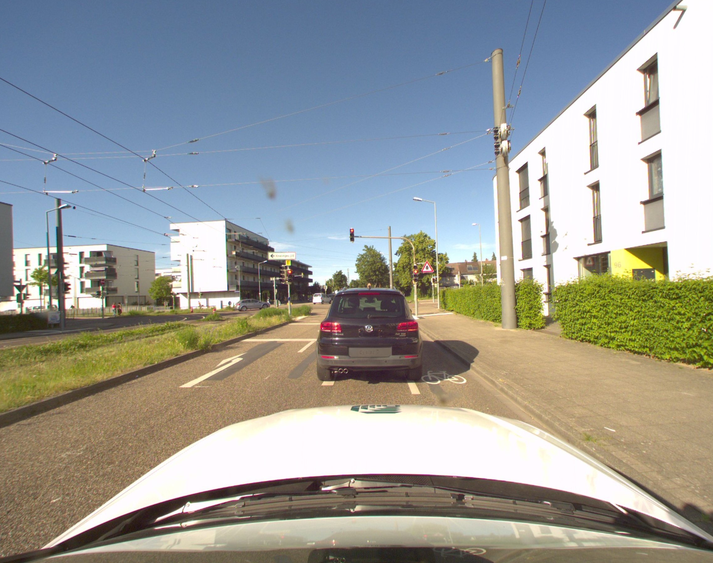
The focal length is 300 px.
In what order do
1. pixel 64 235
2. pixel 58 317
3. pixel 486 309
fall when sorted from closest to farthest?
pixel 486 309 → pixel 58 317 → pixel 64 235

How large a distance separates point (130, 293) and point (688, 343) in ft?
269

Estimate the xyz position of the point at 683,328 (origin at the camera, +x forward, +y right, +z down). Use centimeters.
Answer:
(489, 564, 80)

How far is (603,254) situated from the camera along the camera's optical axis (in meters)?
12.8

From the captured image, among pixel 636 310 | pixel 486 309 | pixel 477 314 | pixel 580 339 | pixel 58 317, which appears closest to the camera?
pixel 636 310

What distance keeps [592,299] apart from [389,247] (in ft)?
149

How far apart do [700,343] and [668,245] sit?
5.69 meters

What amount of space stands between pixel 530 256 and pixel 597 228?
502 centimetres

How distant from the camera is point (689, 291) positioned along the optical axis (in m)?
4.65

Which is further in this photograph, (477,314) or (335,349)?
(477,314)

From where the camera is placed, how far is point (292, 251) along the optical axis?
19976 millimetres

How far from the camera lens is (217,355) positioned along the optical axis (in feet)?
25.7

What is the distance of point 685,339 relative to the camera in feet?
15.6

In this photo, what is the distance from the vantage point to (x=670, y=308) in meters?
5.07

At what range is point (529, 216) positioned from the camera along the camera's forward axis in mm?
16348

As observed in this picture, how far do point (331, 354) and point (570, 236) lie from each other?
42.0 feet

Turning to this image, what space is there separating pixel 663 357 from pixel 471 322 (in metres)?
7.79

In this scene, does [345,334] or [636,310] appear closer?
[345,334]

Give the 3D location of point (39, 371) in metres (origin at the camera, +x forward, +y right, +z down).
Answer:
(7.15, -7.16, 2.03)

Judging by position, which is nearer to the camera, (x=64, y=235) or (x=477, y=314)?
(x=477, y=314)

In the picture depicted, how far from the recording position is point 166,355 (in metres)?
7.28

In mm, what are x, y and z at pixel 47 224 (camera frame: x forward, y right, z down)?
(22993, -22111, -4027)

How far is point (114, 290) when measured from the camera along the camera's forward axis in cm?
6247
